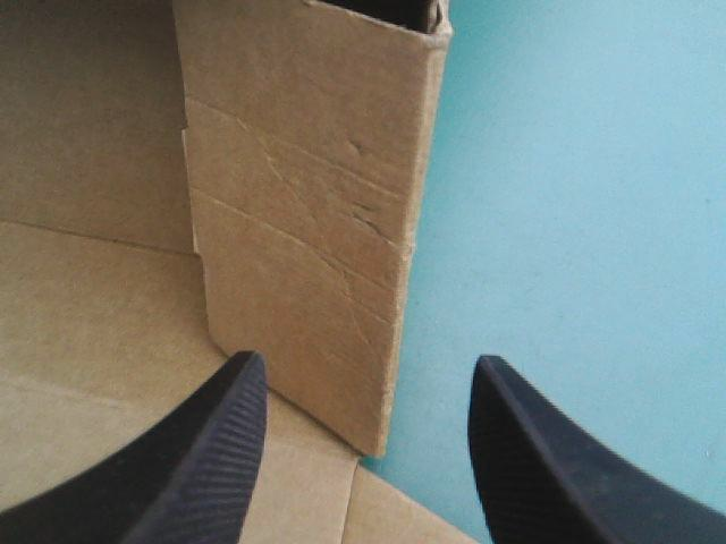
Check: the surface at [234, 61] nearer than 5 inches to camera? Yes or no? No
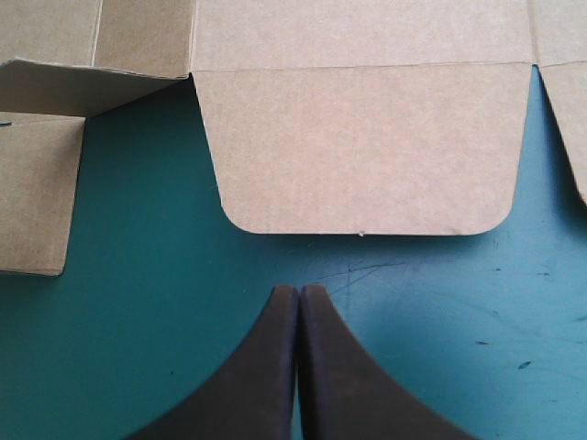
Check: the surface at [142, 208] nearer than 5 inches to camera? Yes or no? No
